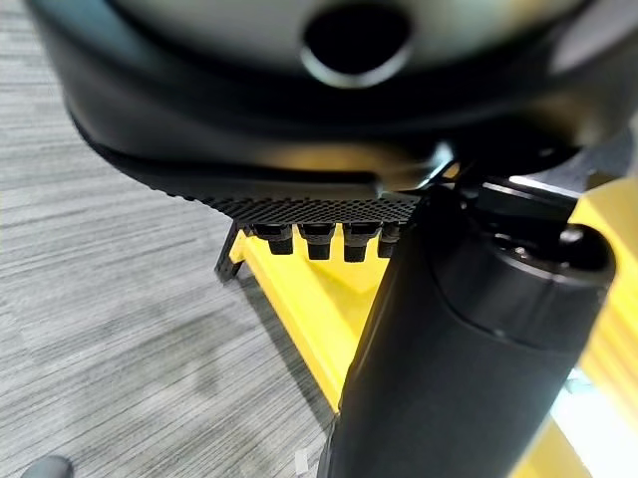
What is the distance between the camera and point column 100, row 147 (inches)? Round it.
about 2 inches
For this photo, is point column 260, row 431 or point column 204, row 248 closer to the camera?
point column 260, row 431
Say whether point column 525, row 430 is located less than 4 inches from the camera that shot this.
yes
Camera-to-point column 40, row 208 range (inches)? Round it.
about 22 inches
